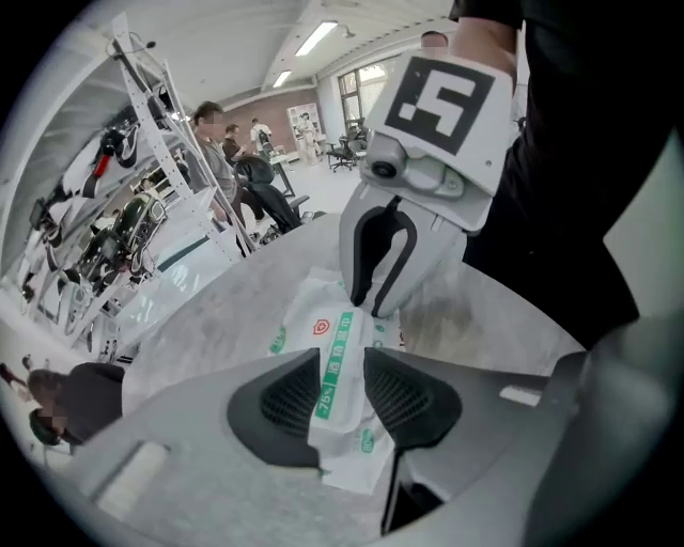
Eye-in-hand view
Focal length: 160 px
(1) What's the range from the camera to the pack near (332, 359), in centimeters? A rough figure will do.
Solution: 12
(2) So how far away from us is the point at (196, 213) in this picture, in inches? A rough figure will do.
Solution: 21
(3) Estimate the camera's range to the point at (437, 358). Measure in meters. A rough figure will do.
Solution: 0.14
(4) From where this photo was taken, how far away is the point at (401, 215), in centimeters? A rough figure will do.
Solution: 12
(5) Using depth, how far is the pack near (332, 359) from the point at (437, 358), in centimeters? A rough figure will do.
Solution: 11
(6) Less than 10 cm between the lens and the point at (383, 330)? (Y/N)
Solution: N
